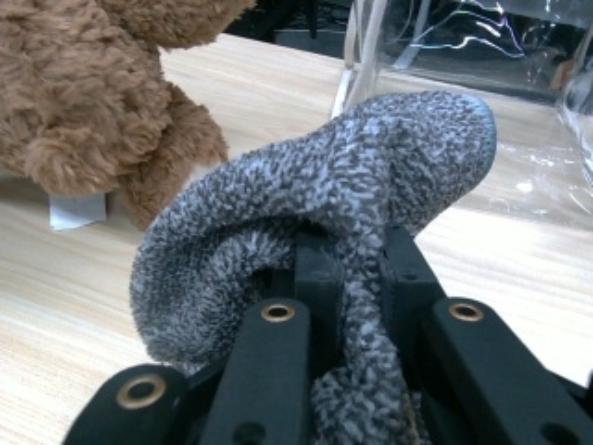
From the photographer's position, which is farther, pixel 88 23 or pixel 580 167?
pixel 580 167

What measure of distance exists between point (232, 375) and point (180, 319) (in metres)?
0.071

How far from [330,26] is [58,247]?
209.7 centimetres

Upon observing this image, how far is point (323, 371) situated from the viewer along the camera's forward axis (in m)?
0.081

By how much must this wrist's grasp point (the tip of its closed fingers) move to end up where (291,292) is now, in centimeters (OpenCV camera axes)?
(-1.4, 0.9, -2.1)

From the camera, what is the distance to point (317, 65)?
0.469 m

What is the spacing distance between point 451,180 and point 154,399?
0.097 metres

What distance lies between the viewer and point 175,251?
0.362 ft

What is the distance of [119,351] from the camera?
0.757 feet

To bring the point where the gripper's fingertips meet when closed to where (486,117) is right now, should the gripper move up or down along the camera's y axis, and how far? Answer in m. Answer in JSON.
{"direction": "up", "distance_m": 0.039}

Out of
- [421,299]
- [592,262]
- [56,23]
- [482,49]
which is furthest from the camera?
[482,49]

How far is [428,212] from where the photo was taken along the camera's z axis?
12.5 centimetres

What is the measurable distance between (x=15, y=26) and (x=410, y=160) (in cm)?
20.7

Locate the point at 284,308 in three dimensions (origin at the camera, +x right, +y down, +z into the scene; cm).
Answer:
(-0.2, 1.6, 7.4)

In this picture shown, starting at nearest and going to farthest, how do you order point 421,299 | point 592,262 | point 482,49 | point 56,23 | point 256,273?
point 421,299
point 256,273
point 56,23
point 592,262
point 482,49

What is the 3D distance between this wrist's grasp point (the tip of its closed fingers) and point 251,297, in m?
0.030

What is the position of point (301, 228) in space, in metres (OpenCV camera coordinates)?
(0.001, 0.002, 0.101)

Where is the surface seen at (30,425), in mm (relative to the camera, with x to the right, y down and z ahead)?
(-132, 101, 204)

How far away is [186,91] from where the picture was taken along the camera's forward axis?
0.417 metres

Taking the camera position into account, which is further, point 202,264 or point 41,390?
point 41,390

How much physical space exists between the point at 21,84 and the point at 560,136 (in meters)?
0.446

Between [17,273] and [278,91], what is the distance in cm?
28.4

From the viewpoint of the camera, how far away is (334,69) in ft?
1.524

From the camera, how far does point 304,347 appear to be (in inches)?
2.50

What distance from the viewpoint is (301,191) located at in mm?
91

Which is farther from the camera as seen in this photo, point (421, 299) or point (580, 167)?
point (580, 167)

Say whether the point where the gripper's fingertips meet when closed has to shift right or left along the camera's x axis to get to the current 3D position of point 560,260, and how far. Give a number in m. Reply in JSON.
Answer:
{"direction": "right", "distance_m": 0.180}
